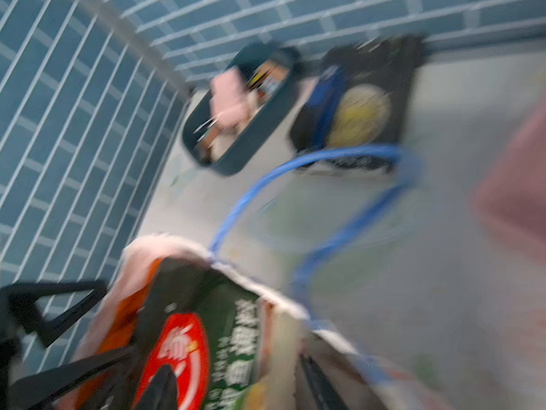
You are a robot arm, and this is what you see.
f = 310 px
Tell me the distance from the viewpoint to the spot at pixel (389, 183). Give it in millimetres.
About 449 millimetres.
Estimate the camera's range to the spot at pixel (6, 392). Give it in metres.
About 0.183 metres.
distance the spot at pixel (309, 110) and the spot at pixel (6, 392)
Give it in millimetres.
About 439 millimetres.
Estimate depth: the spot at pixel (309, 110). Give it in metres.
About 0.469 metres.
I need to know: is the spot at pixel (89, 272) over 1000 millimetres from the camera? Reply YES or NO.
NO.
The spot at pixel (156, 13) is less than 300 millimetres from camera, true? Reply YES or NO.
NO.
